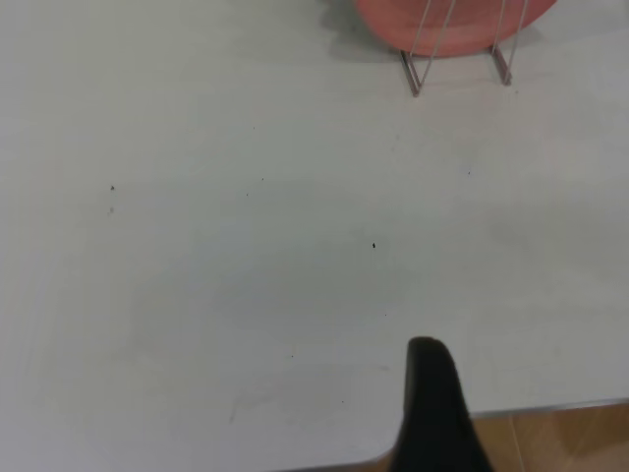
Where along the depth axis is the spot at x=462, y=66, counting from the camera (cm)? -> 54.6 cm.
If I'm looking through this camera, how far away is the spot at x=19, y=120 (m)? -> 0.509 m.
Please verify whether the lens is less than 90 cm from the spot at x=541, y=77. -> Yes.
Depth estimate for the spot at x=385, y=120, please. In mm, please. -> 517 mm.
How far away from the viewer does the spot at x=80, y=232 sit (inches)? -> 18.2 in.
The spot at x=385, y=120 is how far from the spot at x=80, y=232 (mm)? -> 264 mm.
